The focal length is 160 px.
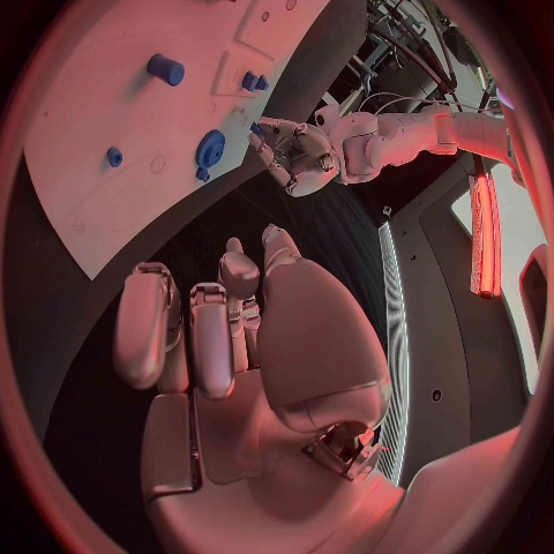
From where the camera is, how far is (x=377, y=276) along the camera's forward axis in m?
1.824

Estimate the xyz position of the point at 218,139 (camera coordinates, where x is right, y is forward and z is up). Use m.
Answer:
(-0.092, 0.213, 0.186)

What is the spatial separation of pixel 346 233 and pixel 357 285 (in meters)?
0.482

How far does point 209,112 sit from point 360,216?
8.323ft

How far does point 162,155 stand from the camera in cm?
14.9

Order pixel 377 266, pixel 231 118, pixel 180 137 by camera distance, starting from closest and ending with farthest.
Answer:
pixel 180 137 < pixel 231 118 < pixel 377 266

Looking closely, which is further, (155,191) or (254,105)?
(254,105)

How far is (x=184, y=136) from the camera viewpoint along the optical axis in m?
0.162

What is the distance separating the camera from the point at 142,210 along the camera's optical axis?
17.5 cm

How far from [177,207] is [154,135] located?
0.167m

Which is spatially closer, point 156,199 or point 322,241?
point 156,199

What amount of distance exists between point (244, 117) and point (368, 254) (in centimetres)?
206.5

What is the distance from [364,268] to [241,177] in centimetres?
158.7

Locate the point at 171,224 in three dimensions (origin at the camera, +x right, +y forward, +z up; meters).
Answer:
(-0.219, 0.285, 0.090)

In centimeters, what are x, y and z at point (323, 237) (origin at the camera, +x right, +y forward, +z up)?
(40.7, 118.8, 25.4)

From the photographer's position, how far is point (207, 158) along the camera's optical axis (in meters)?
0.221

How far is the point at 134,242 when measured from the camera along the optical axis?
0.202 metres

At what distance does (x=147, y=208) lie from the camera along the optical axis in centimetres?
18.1

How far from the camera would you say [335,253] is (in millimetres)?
1228

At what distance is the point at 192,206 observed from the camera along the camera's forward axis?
31.7 cm

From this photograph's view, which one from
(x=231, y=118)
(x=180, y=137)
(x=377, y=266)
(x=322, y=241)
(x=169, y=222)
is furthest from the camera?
(x=377, y=266)

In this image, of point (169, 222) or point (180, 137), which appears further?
point (169, 222)

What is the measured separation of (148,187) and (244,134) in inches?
9.02
